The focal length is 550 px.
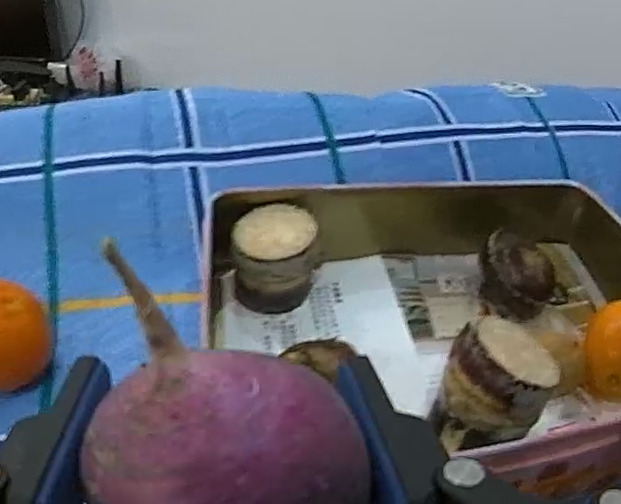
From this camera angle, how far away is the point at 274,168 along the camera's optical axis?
0.963 ft

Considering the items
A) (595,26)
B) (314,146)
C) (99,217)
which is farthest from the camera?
(595,26)

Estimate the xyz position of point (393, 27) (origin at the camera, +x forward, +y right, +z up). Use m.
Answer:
(1.212, 0.211, 0.529)

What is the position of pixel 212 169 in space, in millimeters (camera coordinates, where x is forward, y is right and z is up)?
(287, -52, 44)

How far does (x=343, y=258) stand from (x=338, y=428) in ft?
0.652

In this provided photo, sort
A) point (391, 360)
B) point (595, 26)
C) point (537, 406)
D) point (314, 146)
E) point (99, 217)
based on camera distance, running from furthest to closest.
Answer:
point (595, 26) → point (314, 146) → point (99, 217) → point (391, 360) → point (537, 406)

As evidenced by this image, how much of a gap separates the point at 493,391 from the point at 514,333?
29 millimetres

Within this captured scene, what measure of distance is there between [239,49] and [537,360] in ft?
4.527

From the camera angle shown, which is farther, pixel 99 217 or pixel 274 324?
pixel 99 217

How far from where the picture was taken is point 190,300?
0.840 ft

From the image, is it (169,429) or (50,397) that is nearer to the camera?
(169,429)

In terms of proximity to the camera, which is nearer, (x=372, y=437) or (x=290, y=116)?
(x=372, y=437)

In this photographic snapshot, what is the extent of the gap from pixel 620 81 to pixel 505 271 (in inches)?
42.91

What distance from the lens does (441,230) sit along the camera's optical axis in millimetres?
279

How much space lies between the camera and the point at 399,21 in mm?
1198

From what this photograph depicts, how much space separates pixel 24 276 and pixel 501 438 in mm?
229

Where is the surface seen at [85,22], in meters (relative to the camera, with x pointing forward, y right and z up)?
(1.535, -0.708, 0.748)

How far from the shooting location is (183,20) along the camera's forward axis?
141.1 centimetres

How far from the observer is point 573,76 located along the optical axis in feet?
3.585

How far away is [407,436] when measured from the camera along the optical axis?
93 millimetres

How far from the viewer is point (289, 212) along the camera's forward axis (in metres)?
0.248

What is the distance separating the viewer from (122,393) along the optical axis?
83mm

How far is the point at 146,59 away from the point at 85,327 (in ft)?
4.877
